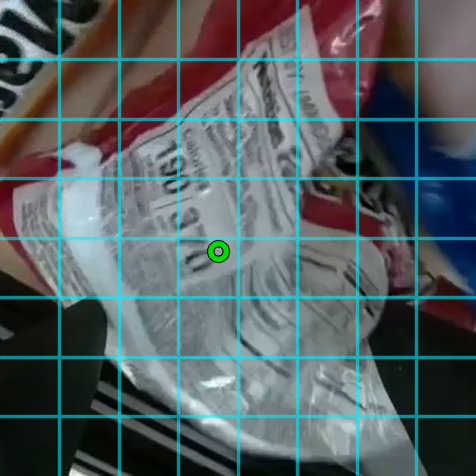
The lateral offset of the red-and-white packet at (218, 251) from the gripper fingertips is 0.2 inches to the left.
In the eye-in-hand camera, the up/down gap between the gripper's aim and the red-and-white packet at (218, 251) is 1.0 inches up.
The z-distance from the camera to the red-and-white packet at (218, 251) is 3.2 inches.
